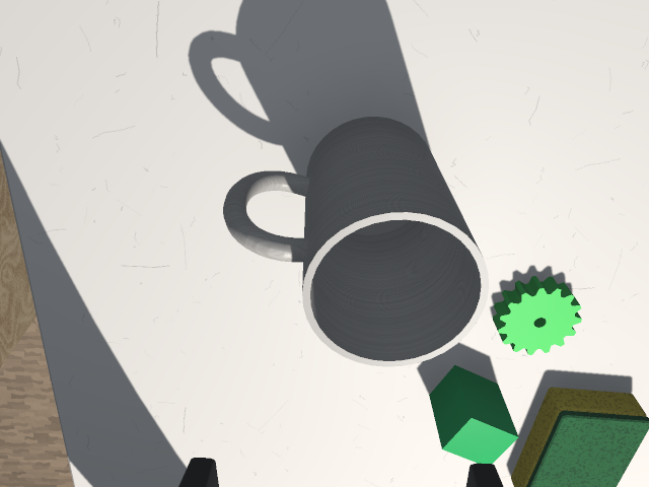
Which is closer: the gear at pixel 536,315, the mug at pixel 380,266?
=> the mug
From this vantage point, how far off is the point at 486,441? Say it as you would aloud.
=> three hundred fifty millimetres
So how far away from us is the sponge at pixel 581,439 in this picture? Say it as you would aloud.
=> three hundred seventy-eight millimetres
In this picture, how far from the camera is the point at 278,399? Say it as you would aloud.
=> three hundred ninety-three millimetres
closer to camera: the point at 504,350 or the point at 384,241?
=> the point at 384,241
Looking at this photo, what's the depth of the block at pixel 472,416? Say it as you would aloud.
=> three hundred forty-one millimetres
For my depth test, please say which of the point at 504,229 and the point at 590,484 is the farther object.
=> the point at 590,484
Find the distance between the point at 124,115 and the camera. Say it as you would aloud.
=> two hundred ninety-four millimetres
